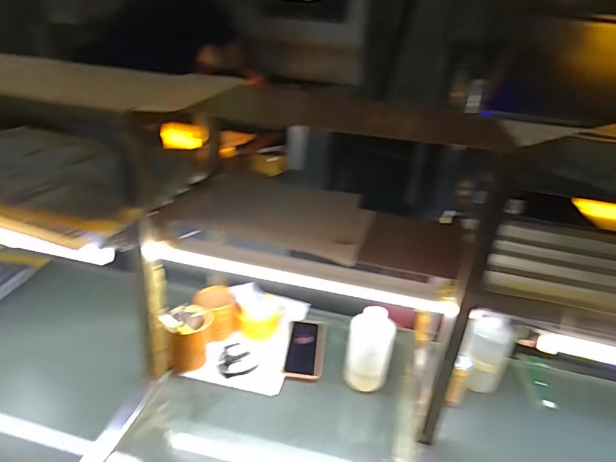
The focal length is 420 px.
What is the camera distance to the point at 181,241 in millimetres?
741

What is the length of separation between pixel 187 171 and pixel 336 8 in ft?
5.584

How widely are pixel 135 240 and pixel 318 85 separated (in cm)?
202.6

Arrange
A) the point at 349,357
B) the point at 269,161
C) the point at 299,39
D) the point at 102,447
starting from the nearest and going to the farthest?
the point at 102,447
the point at 349,357
the point at 269,161
the point at 299,39

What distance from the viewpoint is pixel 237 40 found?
2.152m

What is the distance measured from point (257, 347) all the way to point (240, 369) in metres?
0.068

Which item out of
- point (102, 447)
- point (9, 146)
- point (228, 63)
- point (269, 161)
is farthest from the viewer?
point (228, 63)

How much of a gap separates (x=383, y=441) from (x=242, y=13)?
6.606 ft

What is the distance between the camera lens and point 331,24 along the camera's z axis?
7.370 ft

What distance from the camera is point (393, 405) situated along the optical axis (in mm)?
800

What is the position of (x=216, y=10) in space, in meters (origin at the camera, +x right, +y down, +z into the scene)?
(-0.414, -0.999, 1.926)

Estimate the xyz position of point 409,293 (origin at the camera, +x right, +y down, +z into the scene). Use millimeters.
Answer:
(156, 97, 655)

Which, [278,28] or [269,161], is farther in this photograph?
[278,28]

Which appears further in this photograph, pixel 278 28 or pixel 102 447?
pixel 278 28

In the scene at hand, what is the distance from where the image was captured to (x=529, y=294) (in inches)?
22.42

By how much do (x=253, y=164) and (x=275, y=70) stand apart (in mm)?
752

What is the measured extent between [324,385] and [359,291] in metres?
0.262

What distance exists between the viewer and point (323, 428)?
76.0 centimetres

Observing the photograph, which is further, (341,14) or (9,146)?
(341,14)

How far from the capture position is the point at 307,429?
29.78 inches

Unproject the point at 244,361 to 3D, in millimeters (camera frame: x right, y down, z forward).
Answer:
(-126, 261, 846)

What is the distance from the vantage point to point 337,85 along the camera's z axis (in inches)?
98.78

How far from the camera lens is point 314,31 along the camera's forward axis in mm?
2258
